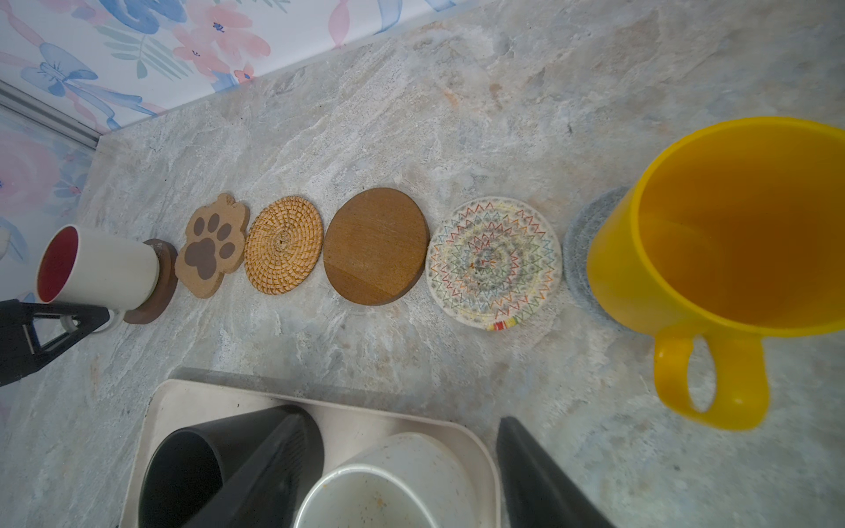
Query: Which direction and how far sideways to align the fingertips with the yellow mug seen at (731, 229) in inches?
Result: Probably 7.8 in to the right.
Query: side-to-side offset of the blue-grey coaster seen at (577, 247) from fingertips
Give it in inches.
Result: Around 5.4 in to the right.
Query: vertical gripper-frame offset to the black mug seen at (183, 471) in inches?
Result: Around 5.2 in down, I think.
Query: Based on the wrist camera, what up or down move of the end effector aligns it with the yellow mug seen at (731, 229) in inches?
Result: Move 1.0 in up.
Query: Robot hand: nearer to the tray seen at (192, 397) or to the white mug seen at (115, 267)?
Result: The tray is the closer one.
Query: Must the end effector translate rightward to align with the black mug seen at (183, 471)? Write 1 for yes and 0 for no.
Result: 0
Query: How far away along the pointing direction is the blue-grey coaster from the gripper fingertips in inches?
Result: 5.5 in in the pointing direction.
Query: Would the gripper still be short of the black mug seen at (183, 471) after advancing 4 in in the direction it points? Write 1 for yes and 0 for no.
Result: 0
